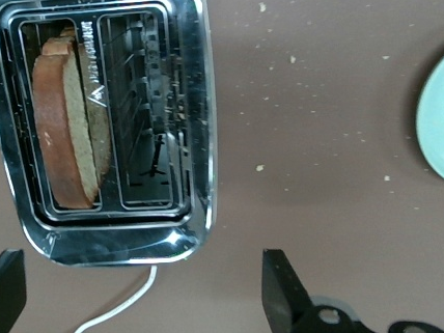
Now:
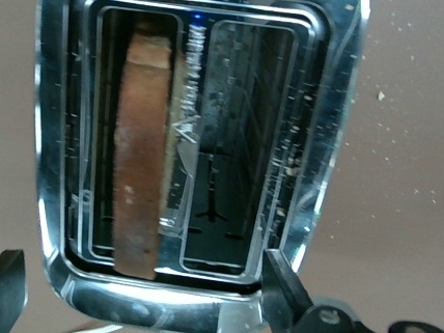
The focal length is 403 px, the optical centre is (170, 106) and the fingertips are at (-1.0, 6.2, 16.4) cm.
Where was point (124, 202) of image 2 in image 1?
[46, 145]
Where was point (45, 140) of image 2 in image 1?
[1, 127]
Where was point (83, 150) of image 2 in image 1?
[30, 129]
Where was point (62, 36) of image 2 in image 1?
out of view
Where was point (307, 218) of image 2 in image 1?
[203, 148]
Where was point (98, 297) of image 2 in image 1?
[67, 246]
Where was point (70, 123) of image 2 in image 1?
[17, 112]
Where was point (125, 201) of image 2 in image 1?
[46, 144]
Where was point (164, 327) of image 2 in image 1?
[123, 259]
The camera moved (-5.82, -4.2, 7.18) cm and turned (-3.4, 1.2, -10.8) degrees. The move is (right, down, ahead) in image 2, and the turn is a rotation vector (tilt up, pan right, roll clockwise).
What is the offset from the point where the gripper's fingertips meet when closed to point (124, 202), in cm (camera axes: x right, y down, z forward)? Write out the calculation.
Match in image 1: (46, 145)
Lens distortion: small
Corrected for the turn = (46, 145) rotated by (3.4, -1.2, 10.8) degrees = (34, 97)
Parallax in y = 97 - 202 = -105 px
Pixels from centre = 97 - 106 = -9 px
Depth = (focal length × move down - pixels from centre × move ahead) / parallax = (403 × (-4.2) - (-9) × 7.18) / (-105) = (-1692.6 - (-64.62)) / (-105) = -1627.98 / (-105) = 15.5 cm
Right of the camera = (x - centre x) × depth / focal length = (124 - 170) × 15.5 / 403 = -1.8 cm
Down from the camera = (y - centre y) × depth / focal length = (202 - 106) × 15.5 / 403 = 3.7 cm
Offset = (right, down, depth) - fingertips = (-1.8, 3.7, 15.5) - (-1.0, 6.2, 16.4) = (-0.8, -2.5, -0.9) cm
Would the fingertips close on that exact spot? no
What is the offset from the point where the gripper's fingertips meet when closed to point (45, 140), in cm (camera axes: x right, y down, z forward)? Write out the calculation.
Match in image 1: (1, 127)
Lens distortion: small
Corrected for the turn = (1, 127) rotated by (3.4, -1.2, 10.8) degrees = (-8, 70)
Parallax in y = 70 - 140 = -70 px
Pixels from centre = 70 - 106 = -36 px
Depth = (focal length × move down - pixels from centre × move ahead) / parallax = (403 × (-4.2) - (-36) × 7.18) / (-70) = (-1692.6 - (-258.48)) / (-70) = -1434.12 / (-70) = 20.5 cm
Right of the camera = (x - centre x) × depth / focal length = (45 - 170) × 20.5 / 403 = -6.4 cm
Down from the camera = (y - centre y) × depth / focal length = (140 - 106) × 20.5 / 403 = 1.7 cm
Offset = (right, down, depth) - fingertips = (-6.4, 1.7, 20.5) - (-1.0, 6.2, 16.4) = (-5.4, -4.5, 4.1) cm
Would the fingertips close on that exact spot? no
